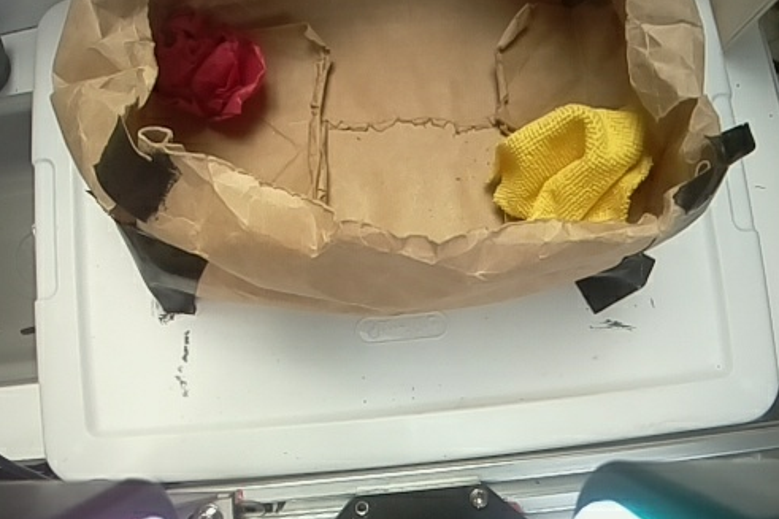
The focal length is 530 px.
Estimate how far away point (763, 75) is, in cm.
29.2
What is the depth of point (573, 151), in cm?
23.7
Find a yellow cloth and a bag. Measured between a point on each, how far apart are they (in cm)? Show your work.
Yellow cloth: at (571, 165), depth ≈ 23.5 cm
Bag: at (343, 142), depth ≈ 29.1 cm
Offset in the image plane ≈ 11.0 cm
Depth offset = 29.1 - 23.5 = 5.6 cm
Distance = sqrt(offset in the image plane^2 + depth offset^2) = sqrt(11.0^2 + 5.6^2) = 12.3 cm
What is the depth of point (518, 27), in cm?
27.3
